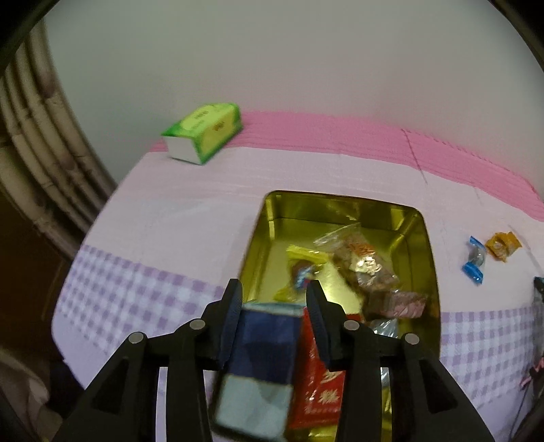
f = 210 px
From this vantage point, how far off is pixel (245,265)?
7.0in
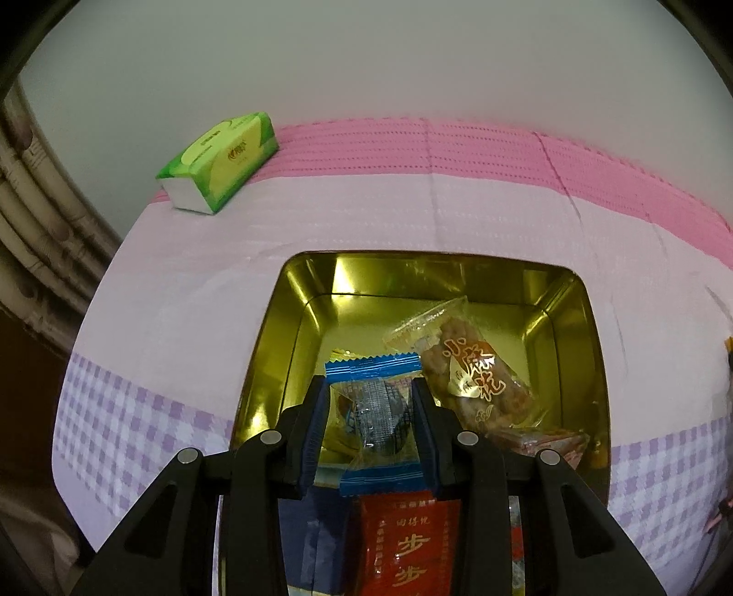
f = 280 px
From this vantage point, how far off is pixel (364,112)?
13.1in
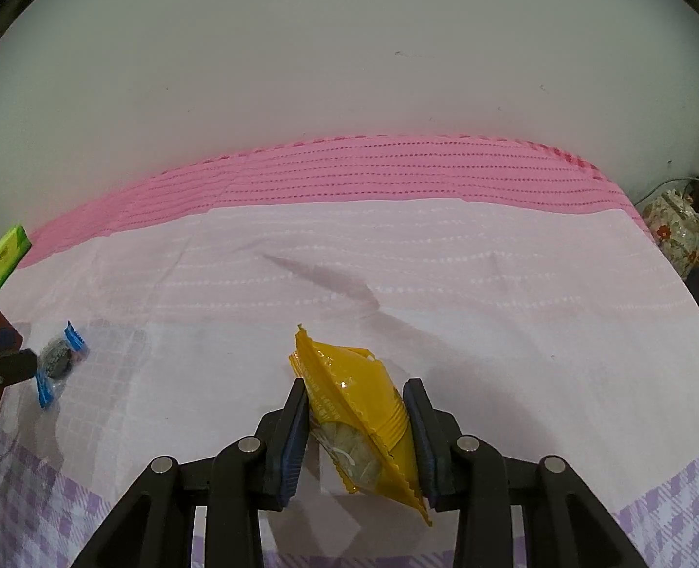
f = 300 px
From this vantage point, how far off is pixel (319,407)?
3.6in
